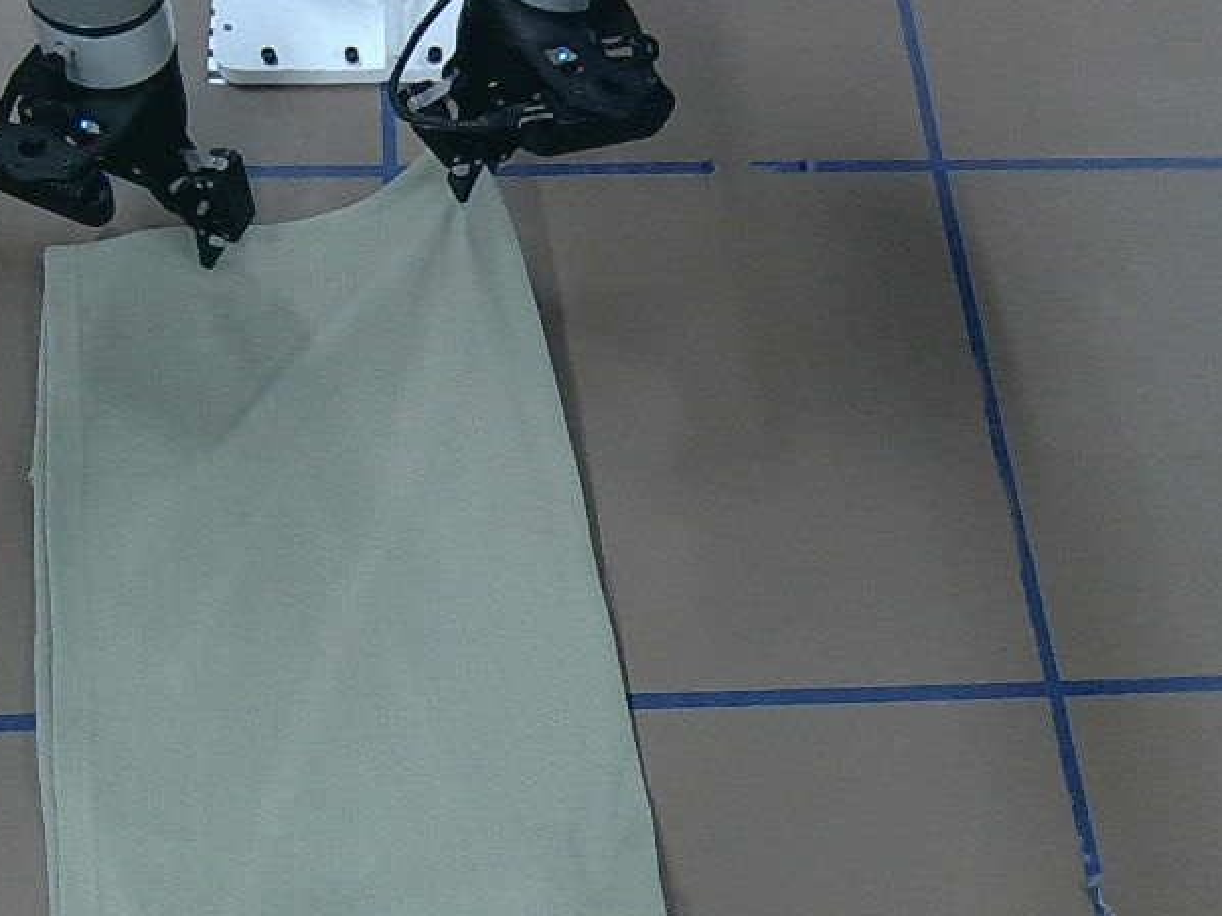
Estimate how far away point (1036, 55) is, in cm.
107.0
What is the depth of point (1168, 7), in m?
1.109
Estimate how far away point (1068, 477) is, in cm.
92.1
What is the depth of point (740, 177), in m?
1.012
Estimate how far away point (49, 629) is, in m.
0.839
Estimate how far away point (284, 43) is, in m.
1.026
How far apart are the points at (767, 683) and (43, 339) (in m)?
0.520
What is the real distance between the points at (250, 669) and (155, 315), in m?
0.263
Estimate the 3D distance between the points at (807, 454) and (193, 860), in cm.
46.3
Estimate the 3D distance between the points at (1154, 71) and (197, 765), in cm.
87.4
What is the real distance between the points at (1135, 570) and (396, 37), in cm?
62.1
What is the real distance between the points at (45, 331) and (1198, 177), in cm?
83.1
